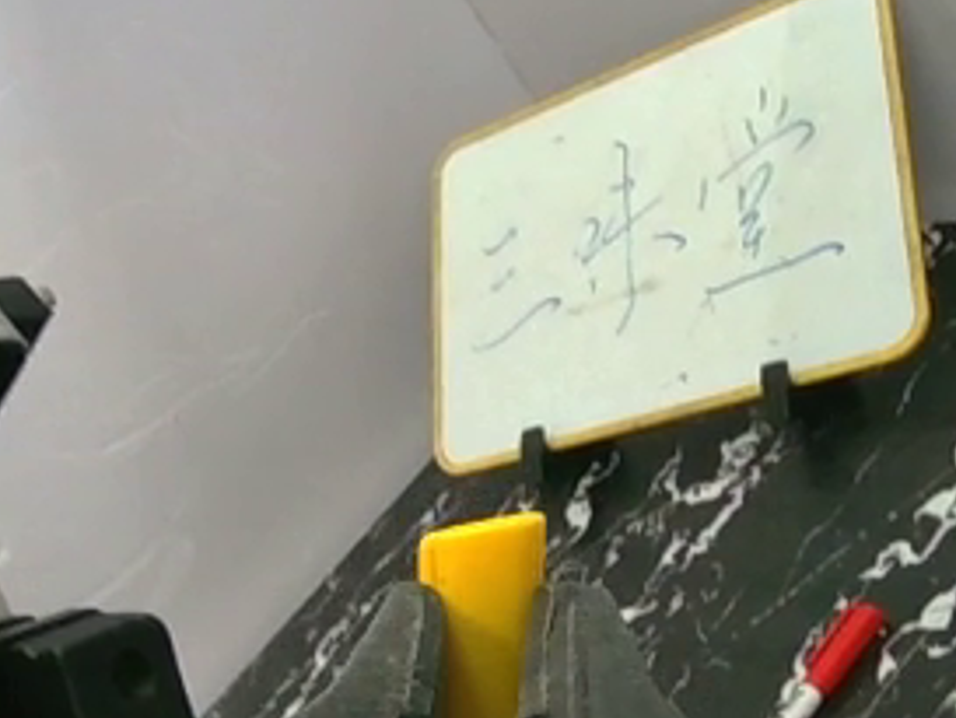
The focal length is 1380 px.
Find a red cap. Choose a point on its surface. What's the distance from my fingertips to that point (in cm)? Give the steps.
Where the fingertips would meet: pixel (501, 609), depth: about 14.9 cm
Red cap: pixel (859, 625), depth: about 52.6 cm
Forward = object depth - fingertip depth = 52.6 - 14.9 = 37.7 cm
Right of the fingertips: about 11.6 cm
Down from the fingertips: about 4.8 cm
Total distance = sqrt(forward^2 + right^2 + down^2) = sqrt(37.7^2 + 11.6^2 + 4.8^2) = 39.7 cm
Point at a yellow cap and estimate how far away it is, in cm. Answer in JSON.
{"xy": [485, 565], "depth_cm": 14.3}
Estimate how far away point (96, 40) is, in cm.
76.3
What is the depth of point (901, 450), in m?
0.611
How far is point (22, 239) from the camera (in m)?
0.746
